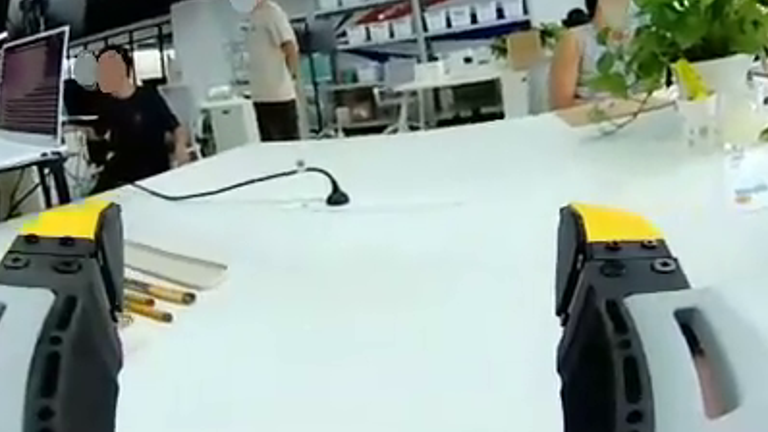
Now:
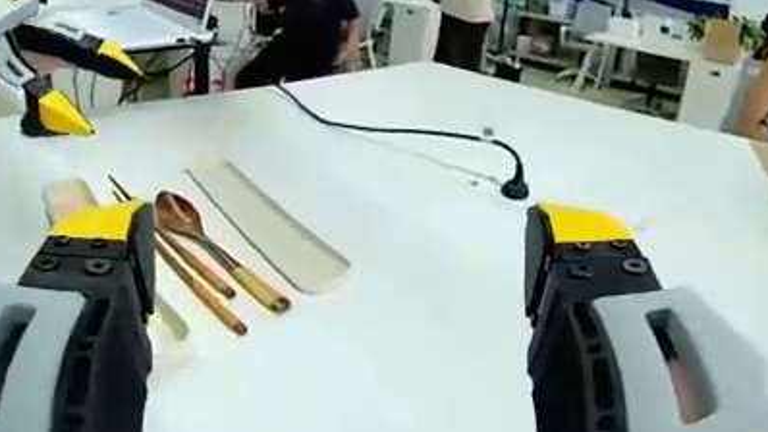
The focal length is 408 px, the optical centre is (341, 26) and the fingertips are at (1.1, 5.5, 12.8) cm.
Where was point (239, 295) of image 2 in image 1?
[156, 302]
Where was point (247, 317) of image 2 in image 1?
[168, 311]
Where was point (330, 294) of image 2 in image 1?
[220, 285]
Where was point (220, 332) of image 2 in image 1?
[153, 325]
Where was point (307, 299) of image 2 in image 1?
[205, 292]
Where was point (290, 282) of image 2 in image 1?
[189, 286]
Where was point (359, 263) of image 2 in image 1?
[233, 266]
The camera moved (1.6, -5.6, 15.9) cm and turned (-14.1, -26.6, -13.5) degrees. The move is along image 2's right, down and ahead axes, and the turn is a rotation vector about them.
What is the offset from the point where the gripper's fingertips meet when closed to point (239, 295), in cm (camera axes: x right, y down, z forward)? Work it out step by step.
Same point in image 1: (156, 302)
Lens distortion: large, but it mostly cancels out here
With the camera's turn undone = (156, 302) rotated by (14.1, 26.6, 13.5) degrees = (328, 135)
Disparity in y = 135 - 295 = -160 px
Pixels from centre = 135 - 26 = 109 px
Depth = (focal length × move down - pixels from centre × move ahead) / disparity = (408 × (-5.6) - 109 × 15.9) / (-160) = (-2284.8 - 1733.1) / (-160) = -4017.9 / (-160) = 25.1 cm
Right of the camera ≈ -7.7 cm
Down from the camera ≈ 20.2 cm
Offset = (right, down, depth) - fingertips = (-7.7, 20.2, 25.1) - (1.1, 5.5, 12.8) = (-8.8, 14.7, 12.3) cm
Is that point where the fingertips would close? no
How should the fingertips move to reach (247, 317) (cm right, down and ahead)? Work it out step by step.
Same point in image 1: (168, 311)
Lens distortion: large, but it mostly cancels out here
With the camera's turn undone = (168, 311) rotated by (14.1, 26.6, 13.5) degrees = (335, 145)
Disparity in y = 145 - 317 = -172 px
Pixels from centre = 145 - 26 = 119 px
Depth = (focal length × move down - pixels from centre × move ahead) / disparity = (408 × (-5.6) - 119 × 15.9) / (-172) = (-2284.8 - 1892.1) / (-172) = -4176.9 / (-172) = 24.3 cm
Right of the camera ≈ -7.0 cm
Down from the camera ≈ 21.9 cm
Offset = (right, down, depth) - fingertips = (-7.0, 21.9, 24.3) - (1.1, 5.5, 12.8) = (-8.1, 16.4, 11.5) cm
Is that point where the fingertips would close? no
